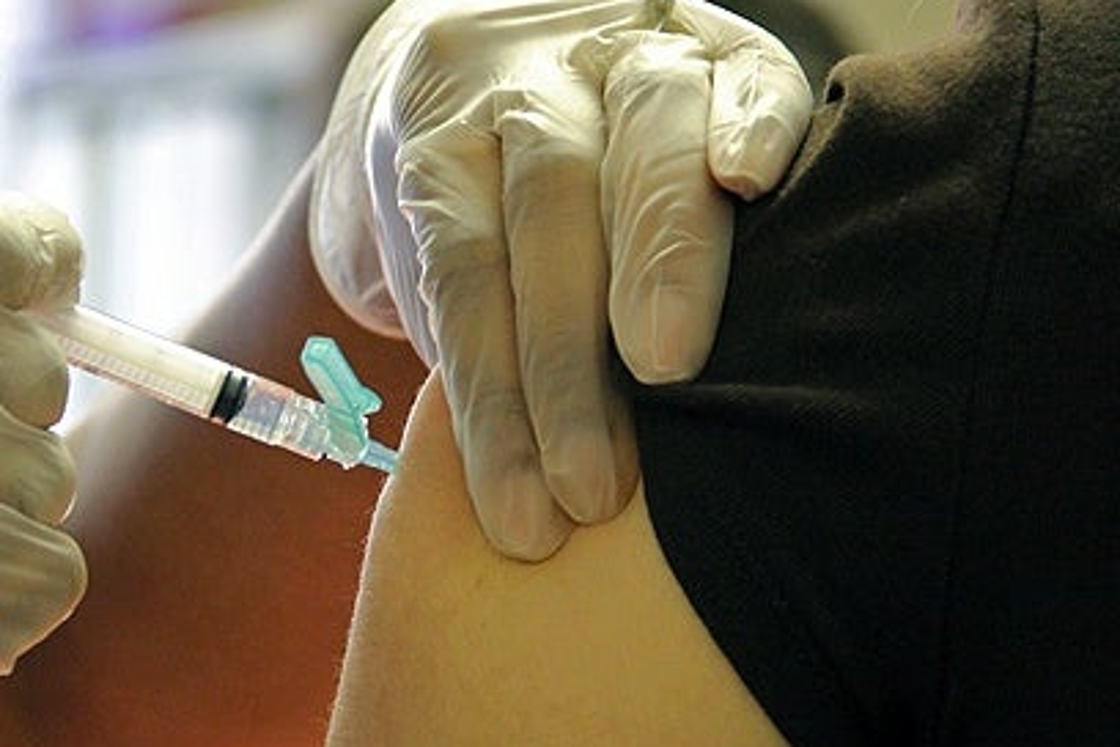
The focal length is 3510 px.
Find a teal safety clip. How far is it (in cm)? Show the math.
Position in the image: (344, 405)
Edge pixels: (311, 336), (374, 468)
Size in the image = √((374 - 311)² + (468 - 336)²) = 146 px
Actual size ≈ 2.8 cm
Distance = focal length × actual size / size in the image = 3510 × 2.8 / 146 = 67.3 cm
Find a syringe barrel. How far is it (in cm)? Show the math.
Position in the image: (138, 358)
Edge pixels: (39, 317), (220, 391)
Size in the image = √((220 - 39)² + (391 - 317)²) = 196 px
Actual size ≈ 3.8 cm
Distance = focal length × actual size / size in the image = 3510 × 3.8 / 196 = 68.1 cm
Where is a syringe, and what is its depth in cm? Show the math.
Position in the image: (231, 388)
Edge pixels: (34, 317), (396, 454)
Size in the image = √((396 - 34)² + (454 - 317)²) = 387 px
Actual size ≈ 7.5 cm
Distance = focal length × actual size / size in the image = 3510 × 7.5 / 387 = 68.0 cm
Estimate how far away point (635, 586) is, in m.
0.568
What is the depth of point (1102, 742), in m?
0.533
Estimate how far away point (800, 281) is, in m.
0.563
